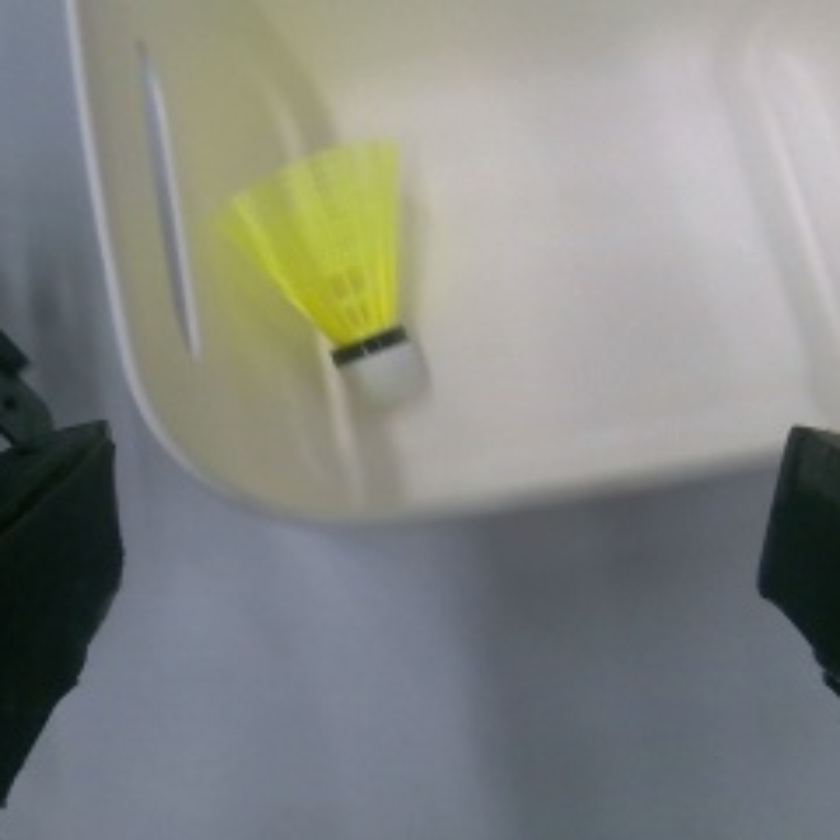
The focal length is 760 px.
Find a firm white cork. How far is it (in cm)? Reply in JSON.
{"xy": [379, 365], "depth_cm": 25.2}
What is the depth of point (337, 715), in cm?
25.8
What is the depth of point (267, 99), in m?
0.282
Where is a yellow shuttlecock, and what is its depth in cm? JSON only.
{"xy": [344, 246], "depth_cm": 25.4}
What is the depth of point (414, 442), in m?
0.275
